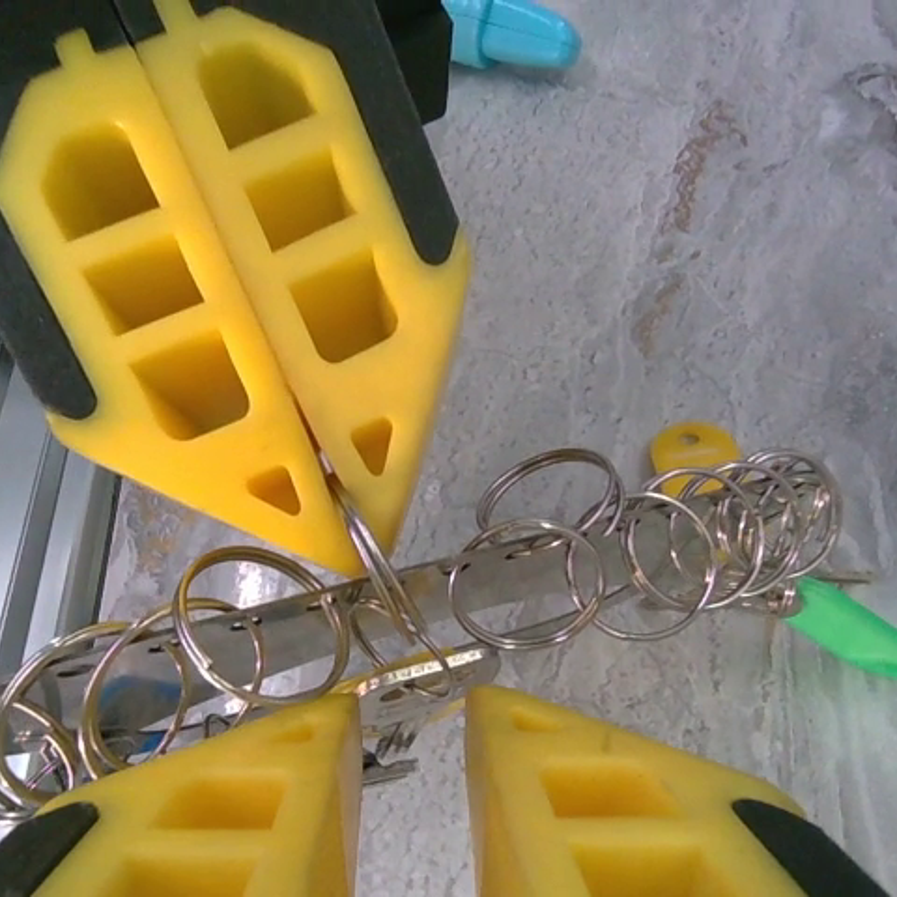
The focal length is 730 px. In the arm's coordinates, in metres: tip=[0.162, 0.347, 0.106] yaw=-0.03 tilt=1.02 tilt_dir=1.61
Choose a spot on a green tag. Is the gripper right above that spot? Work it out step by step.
Green tag: pixel (834, 617)
Where the gripper would land: (461, 812)
Error right in the picture ≈ 0.083 m
Error up in the picture ≈ 0.031 m
Picture right, in the arm's axes = (cos(yaw), sin(yaw)) = (cos(-0.03), sin(-0.03)) = (1.000, -0.030)
Picture up, in the arm's axes = (-sin(yaw), cos(yaw)) = (0.030, 1.000)
Move = error right · picture right + error up · picture up = 0.083 · (1.000, -0.030) + 0.031 · (0.030, 1.000) = (0.084, 0.029) m
New position = tip + move = (0.162, 0.347) + (0.084, 0.029) = (0.246, 0.376) m
Distance to move = √(0.084² + 0.029²) = 0.089 m
Lined up (within 0.02 m)? 0.089 ≥ 0.02, so no
